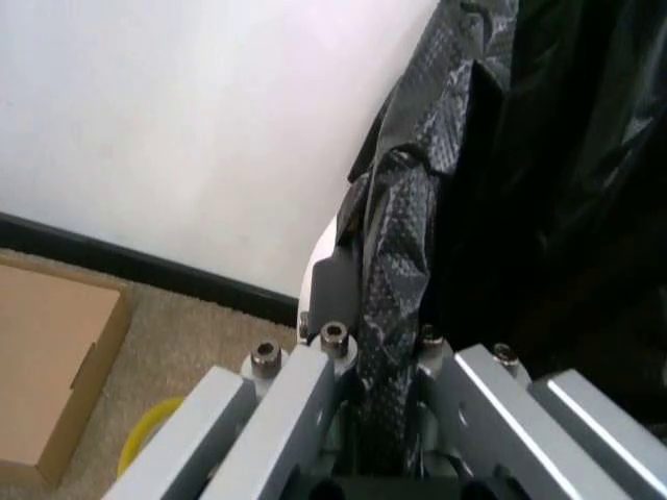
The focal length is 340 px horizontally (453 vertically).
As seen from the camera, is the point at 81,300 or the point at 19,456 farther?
the point at 81,300

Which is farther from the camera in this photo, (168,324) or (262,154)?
(168,324)

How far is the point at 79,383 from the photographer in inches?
16.30

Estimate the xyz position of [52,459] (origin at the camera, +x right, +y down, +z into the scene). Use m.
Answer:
(-0.310, 0.173, 0.378)

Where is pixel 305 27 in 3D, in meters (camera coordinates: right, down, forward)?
(-0.025, -0.183, 0.364)

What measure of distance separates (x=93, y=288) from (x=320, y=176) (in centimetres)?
34.5

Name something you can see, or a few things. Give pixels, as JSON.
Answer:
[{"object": "film", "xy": [401, 281]}]

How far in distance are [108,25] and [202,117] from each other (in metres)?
0.116

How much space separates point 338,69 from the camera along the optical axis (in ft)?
1.262

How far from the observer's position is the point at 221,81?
39.6 centimetres

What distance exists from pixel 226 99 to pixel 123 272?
30.2cm

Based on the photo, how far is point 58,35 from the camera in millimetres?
375

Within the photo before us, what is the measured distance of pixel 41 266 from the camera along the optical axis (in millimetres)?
470

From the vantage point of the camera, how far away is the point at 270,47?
1.233ft

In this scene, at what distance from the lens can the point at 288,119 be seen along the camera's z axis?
41.7 centimetres

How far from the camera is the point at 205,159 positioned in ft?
1.473

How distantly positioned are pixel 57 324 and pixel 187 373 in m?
0.168

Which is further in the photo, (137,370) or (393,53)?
(137,370)
